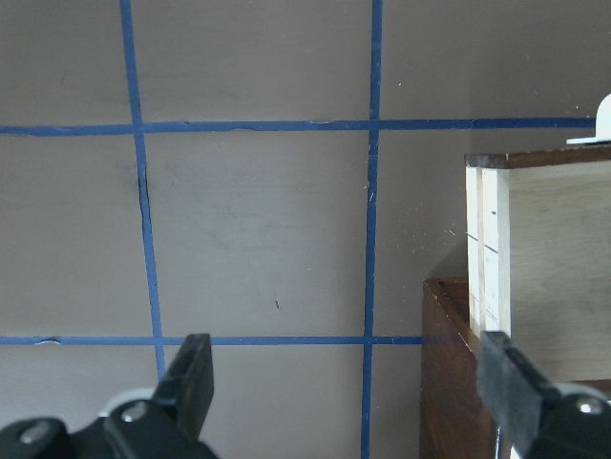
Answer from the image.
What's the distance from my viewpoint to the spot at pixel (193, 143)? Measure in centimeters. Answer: ~45.2 cm
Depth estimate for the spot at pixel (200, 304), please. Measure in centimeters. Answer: ~49.3 cm
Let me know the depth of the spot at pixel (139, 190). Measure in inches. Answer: ~18.3 in
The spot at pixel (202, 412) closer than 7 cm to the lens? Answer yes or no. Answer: no
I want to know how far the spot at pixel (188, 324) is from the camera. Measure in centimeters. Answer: ~49.9 cm
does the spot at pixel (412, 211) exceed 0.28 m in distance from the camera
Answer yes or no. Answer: yes
